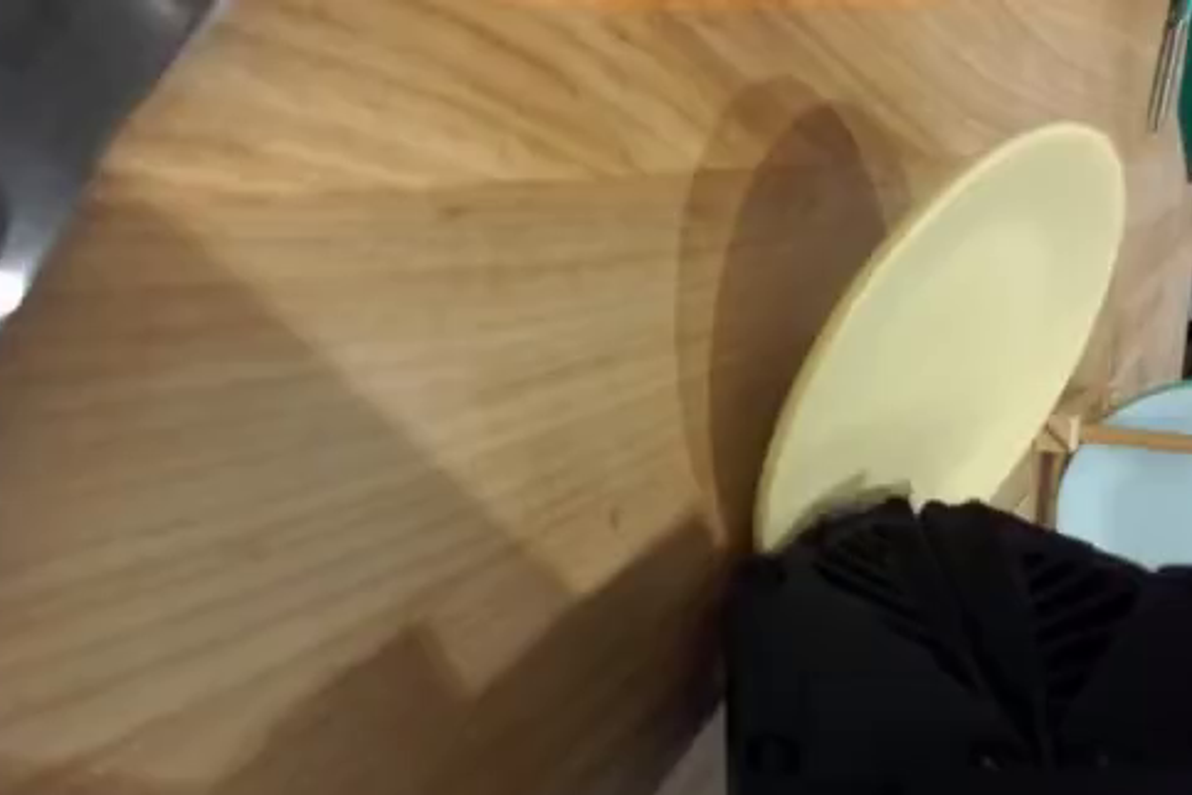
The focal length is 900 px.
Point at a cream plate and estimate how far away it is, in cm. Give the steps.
Position in the image: (951, 341)
Edges: (865, 489), (1082, 127)
Span in the image = √((1082 - 865)² + (489 - 127)²) = 422 px
True span ≈ 8.0 cm
Distance = focal length · true span / span in the image = 900 · 8.0 / 422 = 17.1 cm
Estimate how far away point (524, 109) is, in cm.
11.1
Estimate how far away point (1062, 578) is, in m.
0.165
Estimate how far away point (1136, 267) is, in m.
0.584
